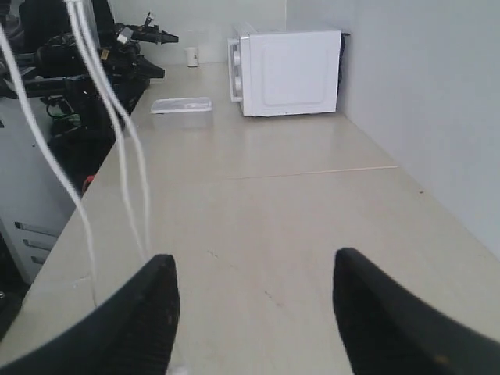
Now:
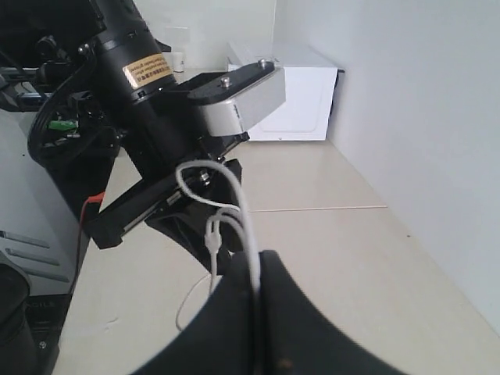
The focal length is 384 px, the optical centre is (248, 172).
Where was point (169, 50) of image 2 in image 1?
[176, 40]
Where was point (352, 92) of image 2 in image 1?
[359, 54]
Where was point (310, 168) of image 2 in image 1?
[317, 137]
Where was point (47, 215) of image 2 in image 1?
[60, 205]
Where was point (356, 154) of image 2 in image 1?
[367, 119]
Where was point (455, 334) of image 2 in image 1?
[469, 284]
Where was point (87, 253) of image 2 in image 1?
[71, 219]
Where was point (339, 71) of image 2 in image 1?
[344, 34]
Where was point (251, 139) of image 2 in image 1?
[256, 114]
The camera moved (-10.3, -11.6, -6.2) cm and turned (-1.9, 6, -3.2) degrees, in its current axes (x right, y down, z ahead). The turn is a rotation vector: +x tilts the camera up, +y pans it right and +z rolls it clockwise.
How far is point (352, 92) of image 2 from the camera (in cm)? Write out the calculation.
Match in image 1: (359, 54)
Lens distortion: small
Corrected for the turn = (359, 54) rotated by (1.9, -6, 3.2) degrees = (324, 48)
Disparity in y = 48 - 92 = -44 px
Pixels from centre = 48 - 172 = -124 px
Depth = (focal length × move down - pixels from centre × move ahead) / disparity = (384 × (-11.6) - (-124) × (-6.2)) / (-44) = (-4454.4 - 768.8) / (-44) = -5223.2 / (-44) = 118.7 cm
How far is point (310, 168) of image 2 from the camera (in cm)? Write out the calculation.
Match in image 1: (317, 137)
Lens distortion: small
Corrected for the turn = (317, 137) rotated by (1.9, -6, 3.2) degrees = (278, 127)
Disparity in y = 127 - 168 = -41 px
Pixels from centre = 127 - 172 = -45 px
Depth = (focal length × move down - pixels from centre × move ahead) / disparity = (384 × (-11.6) - (-45) × (-6.2)) / (-41) = (-4454.4 - 279) / (-41) = -4733.4 / (-41) = 115.4 cm
